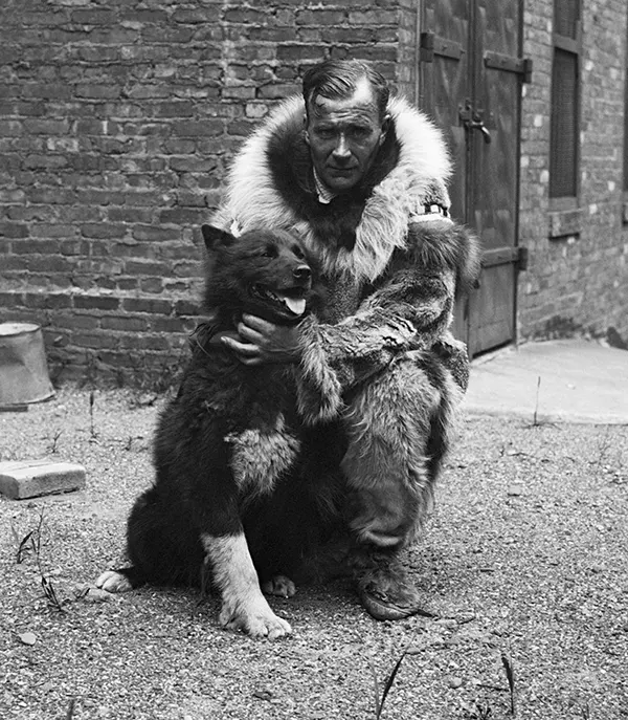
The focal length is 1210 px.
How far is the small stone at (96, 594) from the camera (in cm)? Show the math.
Edge pixels: (73, 590), (114, 598)
Actual size ≈ 12.8 cm
Size in the image = √((114 − 73)² + (598 − 590)²) = 42 px
Depth = focal length × actual size ÷ size in the image = 1210 × 12.8 ÷ 42 = 368.8 cm
